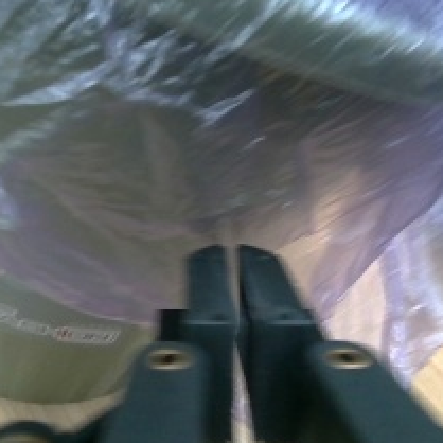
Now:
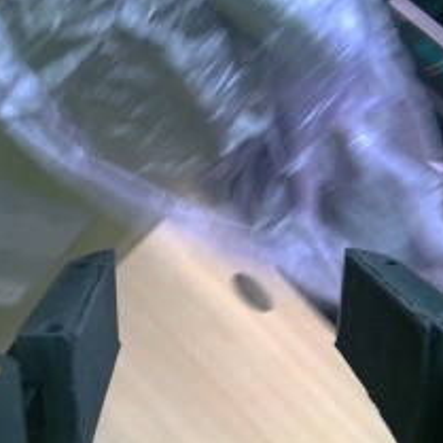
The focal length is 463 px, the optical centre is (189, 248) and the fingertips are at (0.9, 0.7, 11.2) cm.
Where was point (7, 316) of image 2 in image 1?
[110, 351]
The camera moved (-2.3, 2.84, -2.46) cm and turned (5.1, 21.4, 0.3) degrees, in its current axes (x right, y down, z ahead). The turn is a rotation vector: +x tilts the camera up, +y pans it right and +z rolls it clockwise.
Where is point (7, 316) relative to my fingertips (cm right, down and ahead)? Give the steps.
Same point in image 1: (110, 351)
Lens distortion: small
Corrected for the turn = (110, 351) rotated by (-5.1, -21.4, -0.3) degrees = (-95, 416)
Parallax in x = -95 - 7 = -102 px
Pixels from centre = -95 - 189 = -284 px
Depth = (focal length * move right - pixels from centre * move ahead) / parallax = (463 * (-2.3) - (-284) * (-2.46)) / (-102) = (-1064.9 - 698.64) / (-102) = -1763.54 / (-102) = 17.3 cm
Right of the camera = (x - centre x) * depth / focal length = (7 - 189) * 17.3 / 463 = -6.8 cm
Down from the camera = (y - centre y) * depth / focal length = (316 - 248) * 17.3 / 463 = 2.5 cm
From the fingertips = (right, down, depth) - fingertips = (-6.8, 2.5, 17.3) - (0.9, 0.7, 11.2) = (-7.7, 1.8, 6.1) cm
Between the fingers? no
